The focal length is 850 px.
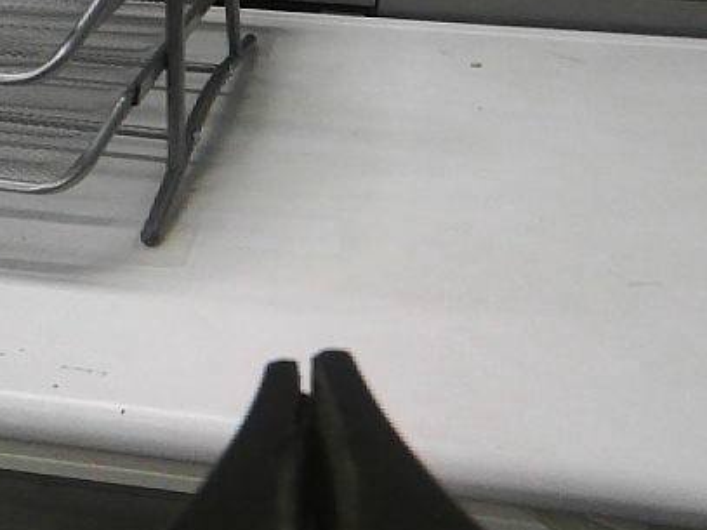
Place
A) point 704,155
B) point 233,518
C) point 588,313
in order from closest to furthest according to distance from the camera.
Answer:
point 233,518, point 588,313, point 704,155

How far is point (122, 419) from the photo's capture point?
1.145ft

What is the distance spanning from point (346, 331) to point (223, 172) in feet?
0.505

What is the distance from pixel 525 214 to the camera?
18.99 inches

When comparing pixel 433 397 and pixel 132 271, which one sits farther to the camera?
pixel 132 271

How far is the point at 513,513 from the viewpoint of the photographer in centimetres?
35.0

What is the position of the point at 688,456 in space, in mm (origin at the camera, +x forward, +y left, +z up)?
(351, -129, -73)

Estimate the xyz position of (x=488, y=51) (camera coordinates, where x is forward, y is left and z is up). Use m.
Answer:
(0.672, -0.107, 0.169)

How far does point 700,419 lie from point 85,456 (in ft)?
0.824

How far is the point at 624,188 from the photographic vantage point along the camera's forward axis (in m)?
0.513

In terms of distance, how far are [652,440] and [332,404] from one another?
28.9 cm

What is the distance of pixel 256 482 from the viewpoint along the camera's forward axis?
0.272ft

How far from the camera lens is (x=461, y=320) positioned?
0.406 metres

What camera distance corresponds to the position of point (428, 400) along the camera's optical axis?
1.195ft

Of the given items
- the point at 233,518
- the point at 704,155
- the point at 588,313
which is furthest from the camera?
the point at 704,155

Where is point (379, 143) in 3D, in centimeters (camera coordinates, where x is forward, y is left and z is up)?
(54.2, -1.7, 7.7)

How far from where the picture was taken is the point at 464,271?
1.434 feet

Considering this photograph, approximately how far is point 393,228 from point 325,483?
1.240ft

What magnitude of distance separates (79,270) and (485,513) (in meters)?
0.219

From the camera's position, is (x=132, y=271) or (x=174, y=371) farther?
(x=132, y=271)

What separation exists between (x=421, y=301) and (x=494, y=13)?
381 mm

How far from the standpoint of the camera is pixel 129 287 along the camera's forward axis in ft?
1.346

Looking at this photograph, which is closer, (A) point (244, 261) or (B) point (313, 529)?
(B) point (313, 529)
